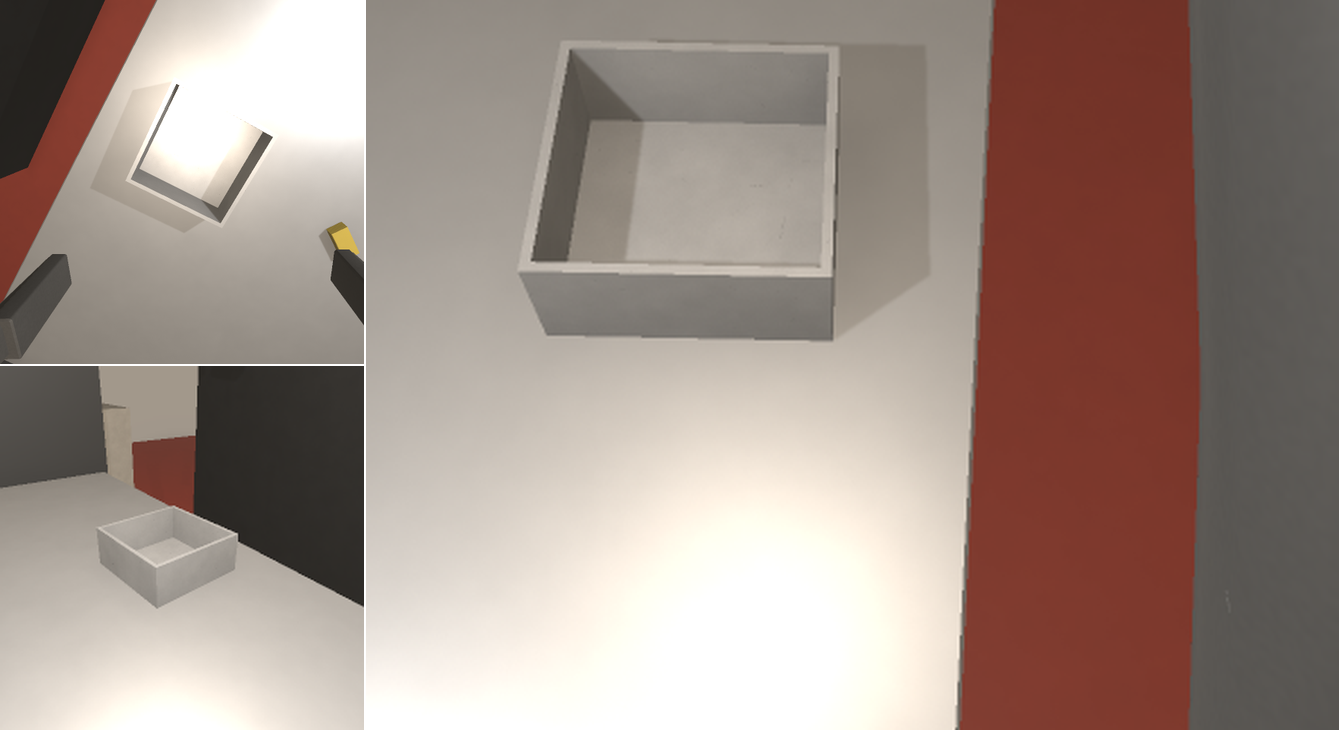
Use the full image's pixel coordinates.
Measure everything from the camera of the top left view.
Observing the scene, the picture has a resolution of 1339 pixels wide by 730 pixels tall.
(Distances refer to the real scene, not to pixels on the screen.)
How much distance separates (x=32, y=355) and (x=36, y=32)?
2.581 feet

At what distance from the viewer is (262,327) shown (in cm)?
50.4

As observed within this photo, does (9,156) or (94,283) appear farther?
(9,156)

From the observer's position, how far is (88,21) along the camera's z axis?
1.000 meters

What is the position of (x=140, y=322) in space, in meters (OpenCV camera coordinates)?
(-0.076, 0.257, 0.514)

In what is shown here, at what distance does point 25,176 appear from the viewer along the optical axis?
1.240 metres

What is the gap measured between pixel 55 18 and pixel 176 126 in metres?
0.678

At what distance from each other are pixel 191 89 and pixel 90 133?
0.569 feet

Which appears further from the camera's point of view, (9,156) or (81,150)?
(9,156)

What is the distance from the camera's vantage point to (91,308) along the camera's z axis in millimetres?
511

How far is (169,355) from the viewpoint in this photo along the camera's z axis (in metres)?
0.534

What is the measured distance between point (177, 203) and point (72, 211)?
18.9 centimetres

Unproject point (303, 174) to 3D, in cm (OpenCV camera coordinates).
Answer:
(18.7, -1.2, 41.6)

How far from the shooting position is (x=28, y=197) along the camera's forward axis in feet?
4.160

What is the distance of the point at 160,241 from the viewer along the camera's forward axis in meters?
0.463

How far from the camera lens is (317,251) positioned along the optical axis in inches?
17.82
